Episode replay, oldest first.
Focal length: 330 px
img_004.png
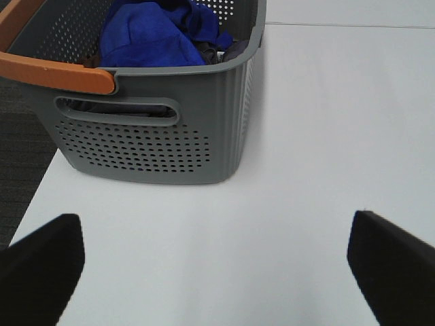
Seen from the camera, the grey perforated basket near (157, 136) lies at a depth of 0.35 m.
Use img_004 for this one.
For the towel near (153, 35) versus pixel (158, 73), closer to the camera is pixel (158, 73).
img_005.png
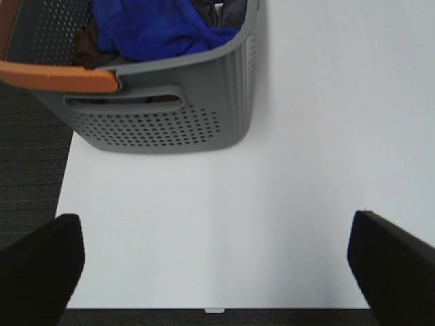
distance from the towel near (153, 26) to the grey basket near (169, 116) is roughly 0.17 m
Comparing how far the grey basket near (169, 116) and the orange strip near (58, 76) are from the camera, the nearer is the orange strip.
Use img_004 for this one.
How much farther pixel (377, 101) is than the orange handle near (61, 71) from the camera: 0.24 m.
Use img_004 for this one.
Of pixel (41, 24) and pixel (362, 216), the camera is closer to pixel (362, 216).
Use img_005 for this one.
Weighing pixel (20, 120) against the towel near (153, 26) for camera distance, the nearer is the towel near (153, 26).
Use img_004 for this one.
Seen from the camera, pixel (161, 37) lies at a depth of 0.51 m.
